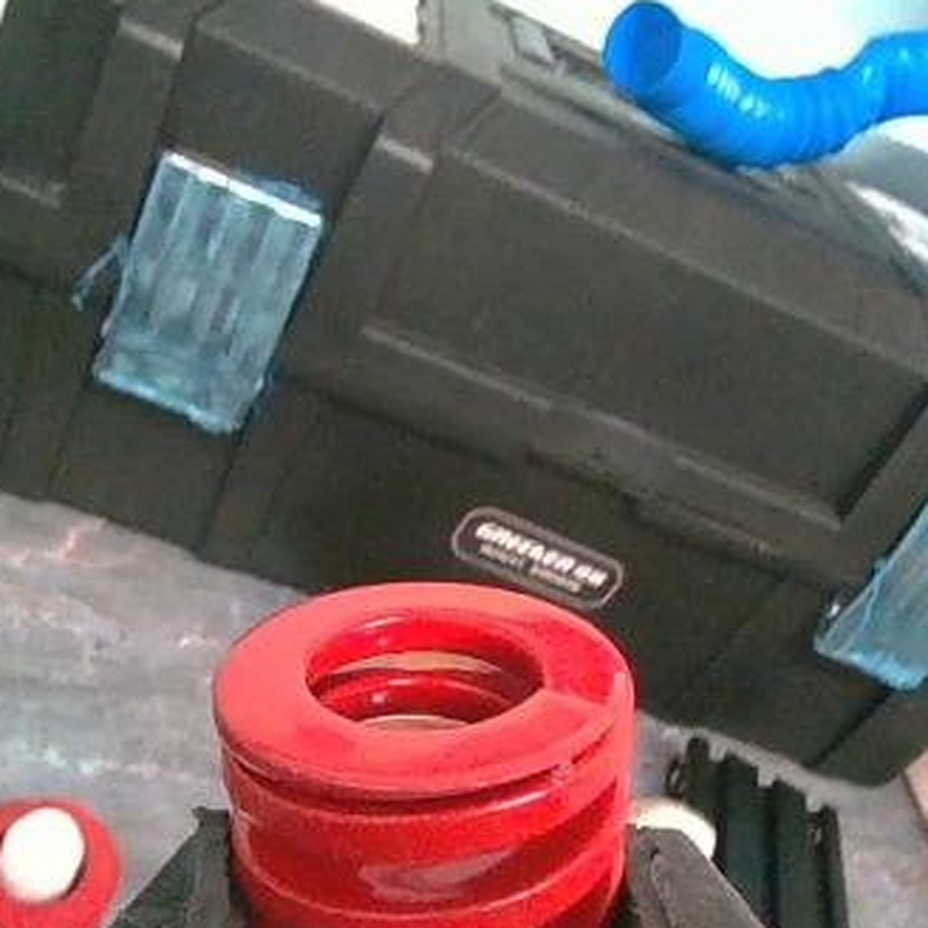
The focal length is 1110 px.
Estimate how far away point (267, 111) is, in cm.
30.5
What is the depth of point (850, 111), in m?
0.375
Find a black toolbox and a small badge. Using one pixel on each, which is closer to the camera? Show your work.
Black toolbox: pixel (717, 369), depth ≈ 34.8 cm
Small badge: pixel (505, 547), depth ≈ 38.8 cm
Compare the depths: 34.8 < 38.8
Closer to the camera: black toolbox
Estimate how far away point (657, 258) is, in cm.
32.9
